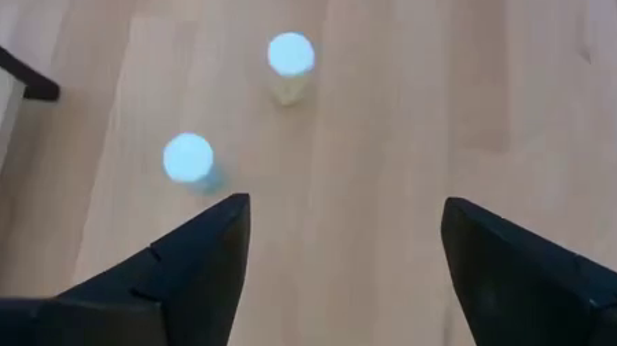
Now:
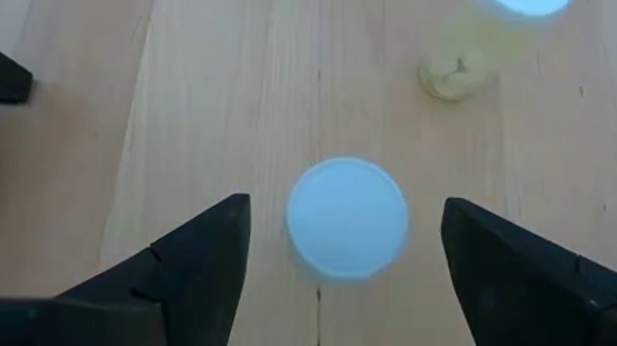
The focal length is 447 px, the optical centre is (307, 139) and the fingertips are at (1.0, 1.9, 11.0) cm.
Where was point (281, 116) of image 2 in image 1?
[193, 114]
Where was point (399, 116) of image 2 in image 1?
[258, 114]
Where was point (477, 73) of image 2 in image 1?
[291, 94]
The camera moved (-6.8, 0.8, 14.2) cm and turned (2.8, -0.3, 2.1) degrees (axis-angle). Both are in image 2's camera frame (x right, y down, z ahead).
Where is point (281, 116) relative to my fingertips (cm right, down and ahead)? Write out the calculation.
In image 1: (193, 114)
Lens distortion: small
Without the rotation = (193, 114) rotated by (-2.8, 0.3, -2.1) degrees = (195, 140)
Shift in x = 195 - 281 = -86 px
Pixels from centre = 195 - 307 = -112 px
Depth = (focal length * move right - pixels from centre * move ahead) / shift = (447 * (-6.8) - (-112) * 14.2) / (-86) = (-3039.6 - (-1590.4)) / (-86) = -1449.2 / (-86) = 16.9 cm
Right of the camera = (x - centre x) * depth / focal length = (281 - 307) * 16.9 / 447 = -1.0 cm
Down from the camera = (y - centre y) * depth / focal length = (116 - 139) * 16.9 / 447 = -0.9 cm
Offset = (right, down, depth) - fingertips = (-1.0, -0.9, 16.9) - (1.0, 1.9, 11.0) = (-2.0, -2.8, 5.9) cm
If I closed now, would that point be between the fingertips? no
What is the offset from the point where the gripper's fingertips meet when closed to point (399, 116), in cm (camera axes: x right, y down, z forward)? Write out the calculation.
In image 1: (258, 114)
Lens distortion: small
Without the rotation = (258, 114) rotated by (-2.8, 0.3, -2.1) degrees = (260, 138)
Shift in x = 260 - 399 = -139 px
Pixels from centre = 260 - 307 = -47 px
Depth = (focal length * move right - pixels from centre * move ahead) / shift = (447 * (-6.8) - (-47) * 14.2) / (-139) = (-3039.6 - (-667.4)) / (-139) = -2372.2 / (-139) = 17.1 cm
Right of the camera = (x - centre x) * depth / focal length = (399 - 307) * 17.1 / 447 = 3.5 cm
Down from the camera = (y - centre y) * depth / focal length = (116 - 139) * 17.1 / 447 = -0.9 cm
Offset = (right, down, depth) - fingertips = (3.5, -0.9, 17.1) - (1.0, 1.9, 11.0) = (2.5, -2.8, 6.1) cm
If I closed now, would that point be between the fingertips? no
